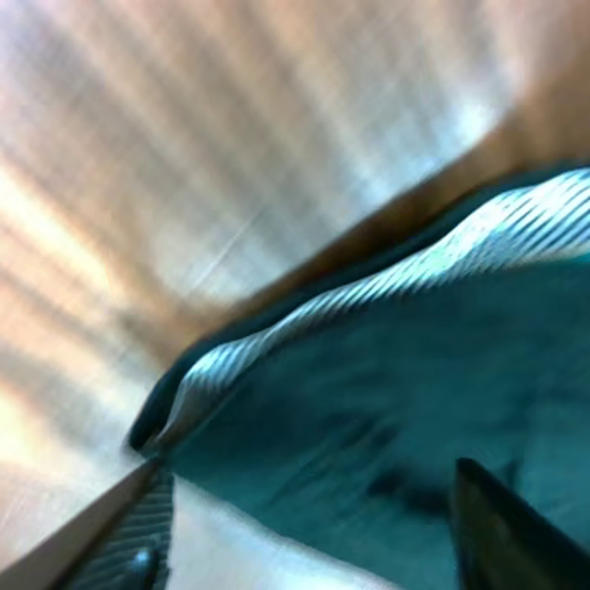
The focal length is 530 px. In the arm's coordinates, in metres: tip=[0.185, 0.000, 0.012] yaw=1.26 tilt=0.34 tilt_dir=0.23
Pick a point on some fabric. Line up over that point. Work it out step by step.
Fabric: at (589, 361)
Where the gripper would land: (290, 371)
Error right in the image ≈ 0.069 m
Error up in the image ≈ -0.005 m
Image right, in the arm's axes = (cos(yaw), sin(yaw)) = (cos(1.26), sin(1.26)) = (0.306, 0.952)
Image up, in the arm's axes = (-sin(yaw), cos(yaw)) = (-0.952, 0.306)
Move = error right · image right + error up · image up = 0.069 · (0.306, 0.952) + (-0.005) · (-0.952, 0.306) = (0.026, 0.064) m
New position = tip + move = (0.185, 0.000) + (0.026, 0.064) = (0.211, 0.064) m
Distance to move = √(0.026² + 0.064²) = 0.069 m
Already lined up (within 0.02 m)? 0.069 ≥ 0.02, so no
